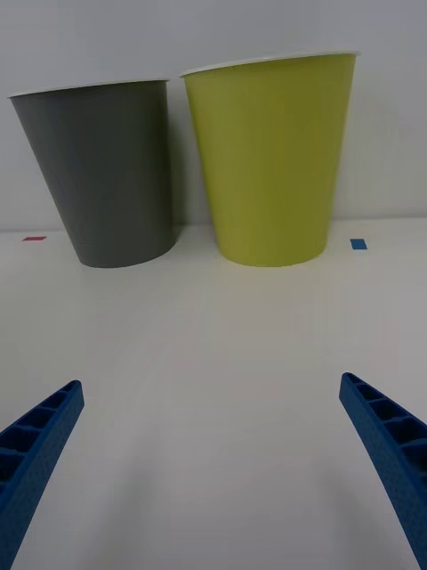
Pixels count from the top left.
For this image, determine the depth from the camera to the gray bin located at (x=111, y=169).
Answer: 42 cm.
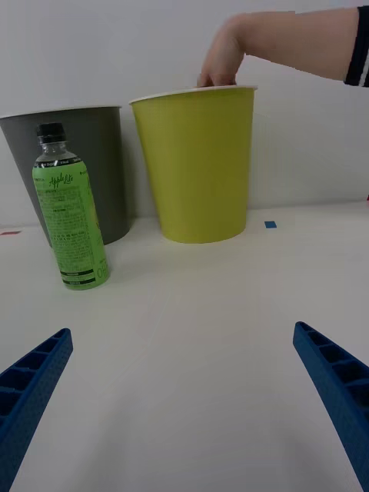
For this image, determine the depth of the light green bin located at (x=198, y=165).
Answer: 45 cm.
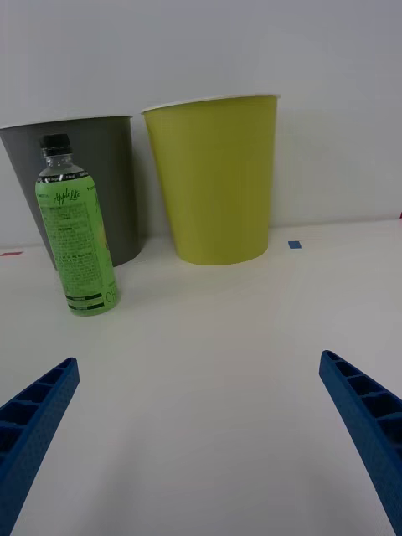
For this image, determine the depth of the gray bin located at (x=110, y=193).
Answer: 50 cm.
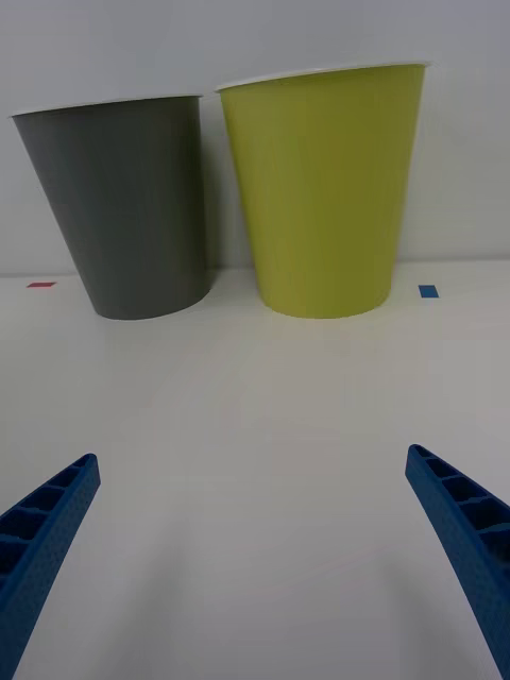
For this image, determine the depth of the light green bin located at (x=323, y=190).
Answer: 38 cm.
